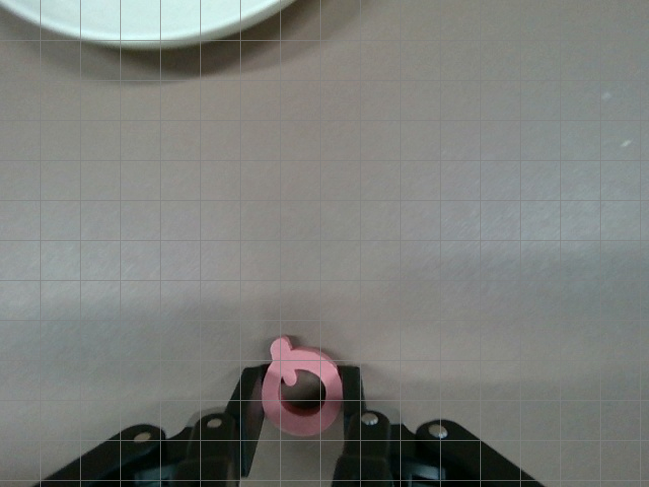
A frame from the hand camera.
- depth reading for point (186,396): 16.3 cm
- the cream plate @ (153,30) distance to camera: 15.6 cm
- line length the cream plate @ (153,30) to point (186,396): 15.0 cm
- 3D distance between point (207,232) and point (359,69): 9.8 cm
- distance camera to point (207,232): 16.9 cm
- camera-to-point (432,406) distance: 15.8 cm
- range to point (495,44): 17.1 cm
